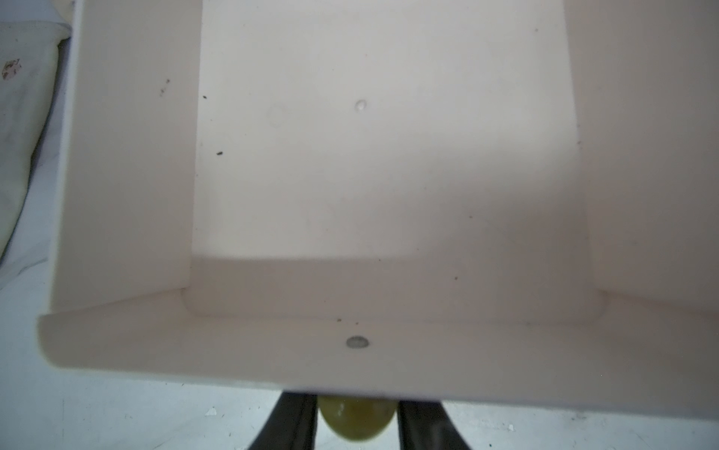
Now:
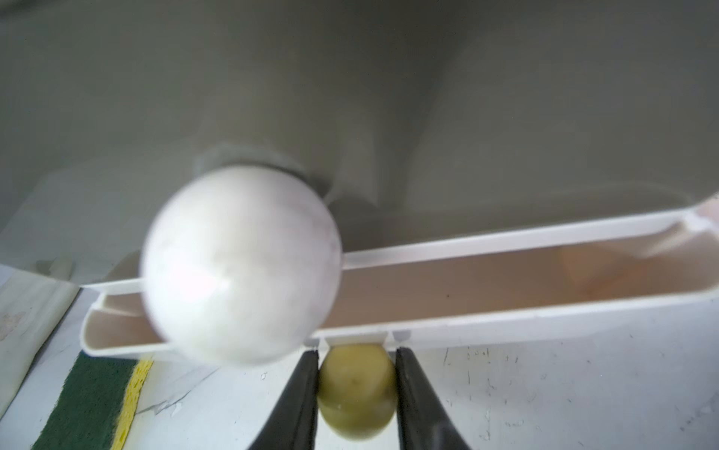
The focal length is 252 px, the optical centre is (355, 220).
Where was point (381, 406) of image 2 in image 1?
moved
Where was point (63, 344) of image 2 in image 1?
[58, 147]
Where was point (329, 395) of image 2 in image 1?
moved
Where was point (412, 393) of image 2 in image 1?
on the gripper
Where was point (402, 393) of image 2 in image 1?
on the gripper
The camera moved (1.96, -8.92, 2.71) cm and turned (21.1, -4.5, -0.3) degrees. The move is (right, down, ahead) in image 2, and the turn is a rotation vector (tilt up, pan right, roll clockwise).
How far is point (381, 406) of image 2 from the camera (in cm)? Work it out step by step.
In image 1: it moved, so can't triangulate
Depth by eye ≈ 7.8 cm
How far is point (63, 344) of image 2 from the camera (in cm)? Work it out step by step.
In image 1: (58, 147)
Lens distortion: small, but non-square pixels can throw off triangulation
Depth by eye ≈ 26.1 cm
